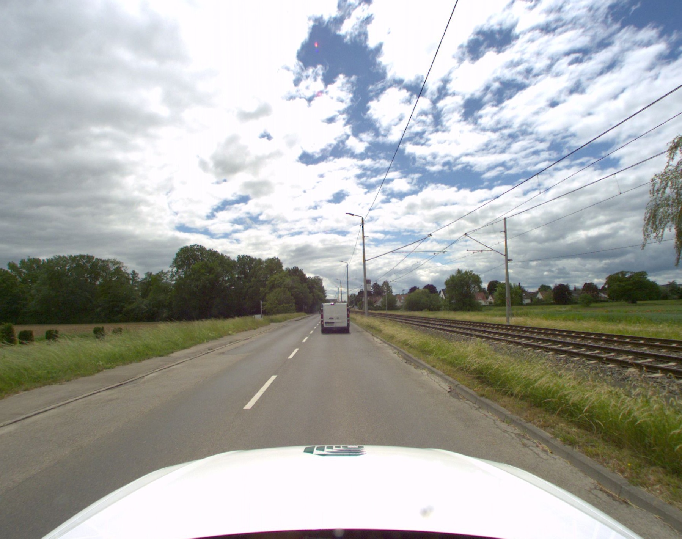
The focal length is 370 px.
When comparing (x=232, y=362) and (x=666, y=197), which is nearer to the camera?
(x=232, y=362)

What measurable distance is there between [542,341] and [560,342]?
3.92ft

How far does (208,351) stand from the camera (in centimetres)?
1502

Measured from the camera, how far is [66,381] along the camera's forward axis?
28.2 ft

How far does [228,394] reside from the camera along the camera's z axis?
6.79 meters

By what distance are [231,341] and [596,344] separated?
53.2ft

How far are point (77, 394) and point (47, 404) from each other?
0.87 m

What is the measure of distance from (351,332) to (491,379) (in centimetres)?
1796

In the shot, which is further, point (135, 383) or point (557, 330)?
point (557, 330)

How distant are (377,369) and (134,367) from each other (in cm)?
742

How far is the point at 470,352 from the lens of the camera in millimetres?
7148

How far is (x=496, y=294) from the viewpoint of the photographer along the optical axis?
5273 centimetres

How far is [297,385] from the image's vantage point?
7.30 m

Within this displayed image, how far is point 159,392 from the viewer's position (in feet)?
23.7

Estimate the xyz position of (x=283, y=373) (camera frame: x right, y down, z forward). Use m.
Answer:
(-1.43, 2.51, 8.78)

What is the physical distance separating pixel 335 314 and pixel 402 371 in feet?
45.9

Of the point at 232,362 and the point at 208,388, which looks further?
the point at 232,362

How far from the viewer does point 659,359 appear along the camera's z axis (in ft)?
32.8

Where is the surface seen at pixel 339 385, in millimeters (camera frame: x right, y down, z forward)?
(-46, 2307, 7244)

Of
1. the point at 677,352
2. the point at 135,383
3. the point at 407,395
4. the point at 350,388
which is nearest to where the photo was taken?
the point at 407,395

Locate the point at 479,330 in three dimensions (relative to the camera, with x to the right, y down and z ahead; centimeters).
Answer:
(826, 364, 2214)

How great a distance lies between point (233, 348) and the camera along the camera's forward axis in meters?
16.1

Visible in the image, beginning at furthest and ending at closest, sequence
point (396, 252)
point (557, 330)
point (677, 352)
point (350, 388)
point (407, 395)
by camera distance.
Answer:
1. point (396, 252)
2. point (557, 330)
3. point (677, 352)
4. point (350, 388)
5. point (407, 395)
